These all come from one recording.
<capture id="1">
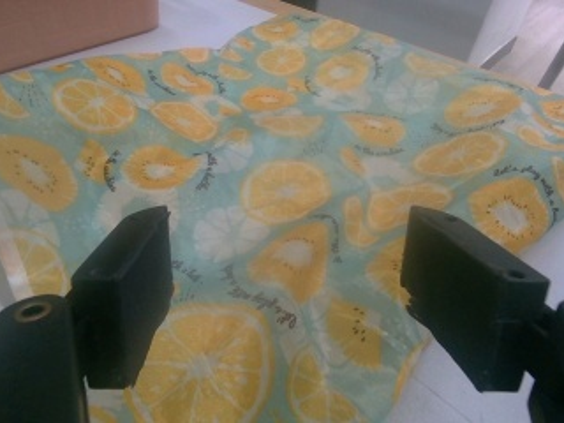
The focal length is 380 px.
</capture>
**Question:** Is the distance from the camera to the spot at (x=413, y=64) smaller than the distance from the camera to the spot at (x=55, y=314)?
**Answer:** No.

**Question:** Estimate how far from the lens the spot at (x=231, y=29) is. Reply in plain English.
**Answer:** The spot at (x=231, y=29) lies at roughly 455 mm from the camera.

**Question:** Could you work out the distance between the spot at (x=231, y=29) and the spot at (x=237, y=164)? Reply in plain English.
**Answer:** A string stretched from the spot at (x=231, y=29) to the spot at (x=237, y=164) would measure 289 mm.

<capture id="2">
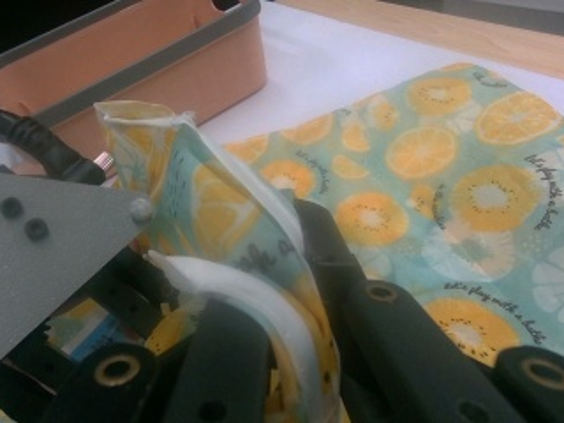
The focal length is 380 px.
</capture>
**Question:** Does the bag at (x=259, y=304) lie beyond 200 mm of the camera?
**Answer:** No.

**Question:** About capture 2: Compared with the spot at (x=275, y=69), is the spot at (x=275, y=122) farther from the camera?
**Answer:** No.

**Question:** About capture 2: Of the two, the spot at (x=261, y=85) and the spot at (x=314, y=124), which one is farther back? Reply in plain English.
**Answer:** Seen from the camera, of the spot at (x=261, y=85) and the spot at (x=314, y=124) the further one is the spot at (x=261, y=85).

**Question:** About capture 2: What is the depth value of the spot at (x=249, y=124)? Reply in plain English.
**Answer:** From where the picture was taken, the spot at (x=249, y=124) is about 362 mm away.

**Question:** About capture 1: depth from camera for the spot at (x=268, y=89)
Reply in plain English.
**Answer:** The camera depth at the spot at (x=268, y=89) is 344 mm.

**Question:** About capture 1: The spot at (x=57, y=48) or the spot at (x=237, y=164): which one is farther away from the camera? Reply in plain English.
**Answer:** Of the spot at (x=57, y=48) and the spot at (x=237, y=164), the more distant from the viewpoint is the spot at (x=57, y=48).

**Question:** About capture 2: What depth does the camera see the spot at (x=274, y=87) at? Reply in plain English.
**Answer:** The spot at (x=274, y=87) appears at a camera distance of 396 mm.

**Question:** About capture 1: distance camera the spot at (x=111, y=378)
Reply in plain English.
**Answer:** From the lens, the spot at (x=111, y=378) is about 70 mm away.

